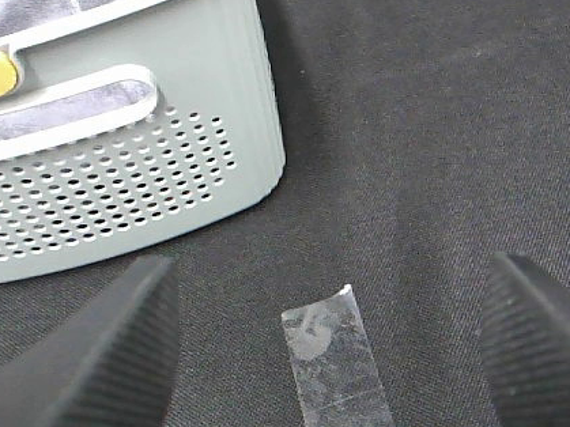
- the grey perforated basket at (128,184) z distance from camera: 0.380 meters
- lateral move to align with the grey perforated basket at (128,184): 0.109 meters left
